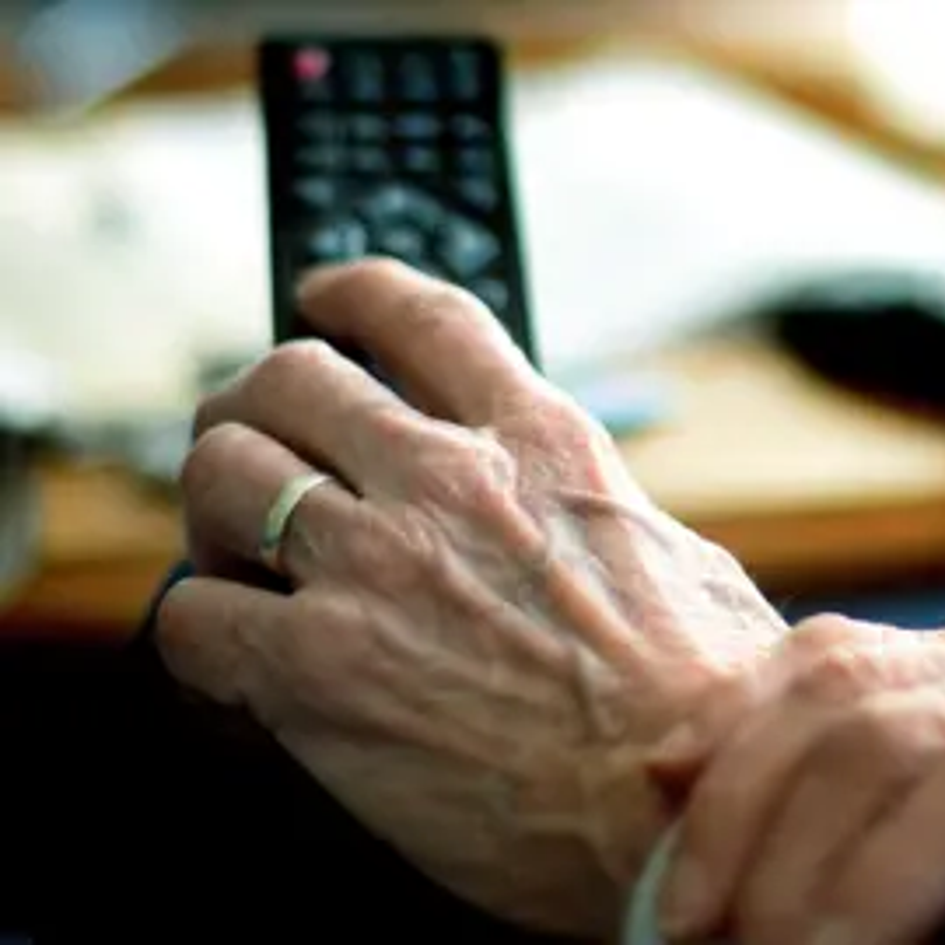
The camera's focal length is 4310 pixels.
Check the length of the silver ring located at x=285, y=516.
It measures roughly 0.019 m.

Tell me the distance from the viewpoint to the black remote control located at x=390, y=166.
About 0.897 m from the camera.

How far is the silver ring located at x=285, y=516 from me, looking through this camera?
Somewhere near 0.801 m.

